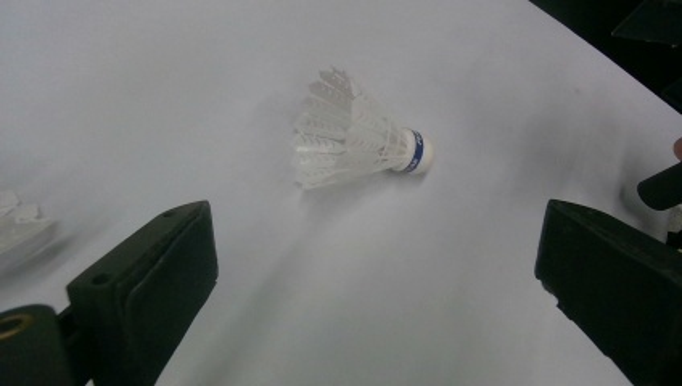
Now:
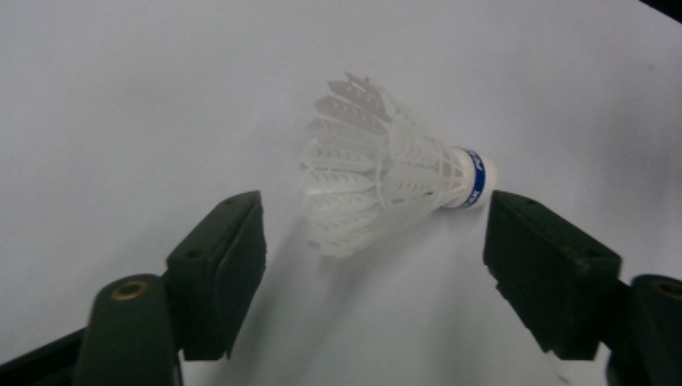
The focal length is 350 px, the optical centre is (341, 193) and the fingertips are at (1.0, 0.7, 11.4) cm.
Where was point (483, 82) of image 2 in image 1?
[440, 86]
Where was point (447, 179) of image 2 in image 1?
[394, 147]
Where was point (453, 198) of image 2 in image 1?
[398, 163]
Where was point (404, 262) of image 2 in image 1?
[362, 205]
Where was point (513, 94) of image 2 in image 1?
[463, 97]
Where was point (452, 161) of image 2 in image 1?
[399, 135]
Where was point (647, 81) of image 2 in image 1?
[572, 101]
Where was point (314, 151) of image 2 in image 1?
[305, 121]
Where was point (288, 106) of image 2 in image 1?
[289, 87]
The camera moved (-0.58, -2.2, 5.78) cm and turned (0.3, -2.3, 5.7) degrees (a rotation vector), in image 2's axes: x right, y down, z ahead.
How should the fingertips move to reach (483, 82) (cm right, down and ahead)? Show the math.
Same point in image 1: (440, 86)
Lens distortion: small
With the camera's turn undone = (440, 86) rotated by (-0.3, 2.3, -5.7) degrees = (444, 77)
Parallax in x = 444 − 483 = -39 px
Pixels from centre = 444 − 341 = 103 px
Depth = (focal length × move right − pixels from centre × move ahead) / parallax = (350 × (-0.58) − 103 × 5.78) / (-39) = (-203 − 595.34) / (-39) = -798.34 / (-39) = 20.5 cm
Right of the camera = (x − centre x) × depth / focal length = (483 − 341) × 20.5 / 350 = 8.3 cm
Down from the camera = (y − centre y) × depth / focal length = (82 − 193) × 20.5 / 350 = -6.5 cm
Offset = (right, down, depth) − fingertips = (8.3, -6.5, 20.5) − (1.0, 0.7, 11.4) = (7.3, -7.2, 9.1) cm
Between the fingers? no
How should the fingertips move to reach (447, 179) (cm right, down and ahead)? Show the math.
Same point in image 1: (394, 147)
Lens distortion: small
With the camera's turn undone = (394, 147) rotated by (-0.3, 2.3, -5.7) degrees = (404, 143)
Parallax in x = 404 − 447 = -43 px
Pixels from centre = 404 − 341 = 63 px
Depth = (focal length × move right − pixels from centre × move ahead) / parallax = (350 × (-0.58) − 63 × 5.78) / (-43) = (-203 − 364.14) / (-43) = -567.14 / (-43) = 13.2 cm
Right of the camera = (x − centre x) × depth / focal length = (447 − 341) × 13.2 / 350 = 4.0 cm
Down from the camera = (y − centre y) × depth / focal length = (179 − 193) × 13.2 / 350 = -0.5 cm
Offset = (right, down, depth) − fingertips = (4.0, -0.5, 13.2) − (1.0, 0.7, 11.4) = (3.0, -1.2, 1.8) cm
Between the fingers? no
